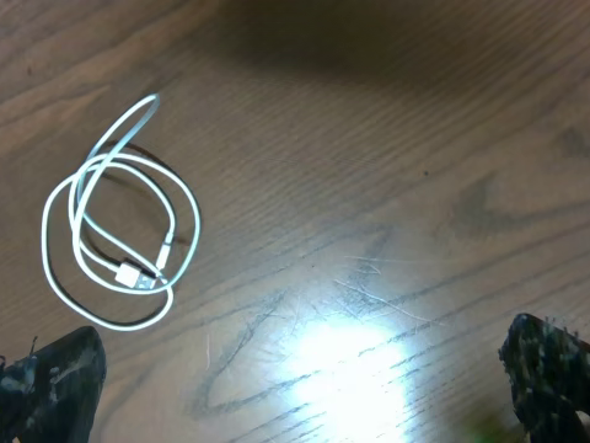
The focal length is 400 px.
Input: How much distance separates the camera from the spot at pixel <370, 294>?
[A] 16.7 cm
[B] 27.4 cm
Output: B
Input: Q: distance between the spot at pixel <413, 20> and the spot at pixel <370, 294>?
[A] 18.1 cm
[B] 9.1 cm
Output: A
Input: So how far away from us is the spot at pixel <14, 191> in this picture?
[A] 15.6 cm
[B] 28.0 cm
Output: B
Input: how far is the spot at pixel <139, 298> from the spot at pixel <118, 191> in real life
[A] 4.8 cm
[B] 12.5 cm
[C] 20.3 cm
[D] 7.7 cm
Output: D
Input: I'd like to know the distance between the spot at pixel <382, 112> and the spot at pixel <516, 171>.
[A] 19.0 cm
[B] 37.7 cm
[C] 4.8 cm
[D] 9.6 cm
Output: D
